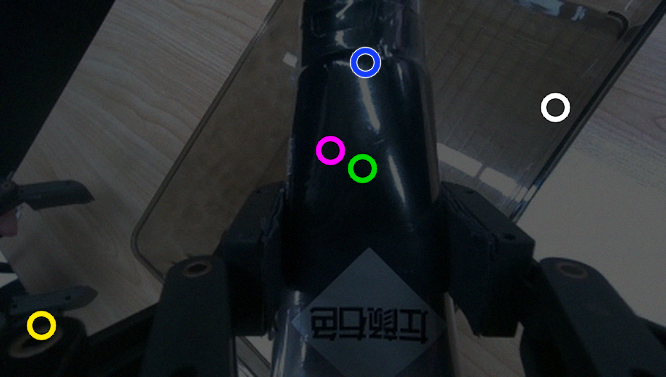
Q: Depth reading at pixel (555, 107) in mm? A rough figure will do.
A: about 194 mm
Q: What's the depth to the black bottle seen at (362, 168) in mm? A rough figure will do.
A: about 83 mm
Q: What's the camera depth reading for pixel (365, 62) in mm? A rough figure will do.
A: about 87 mm
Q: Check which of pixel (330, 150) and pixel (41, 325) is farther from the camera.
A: pixel (330, 150)
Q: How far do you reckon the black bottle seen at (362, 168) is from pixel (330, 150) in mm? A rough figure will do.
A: about 9 mm
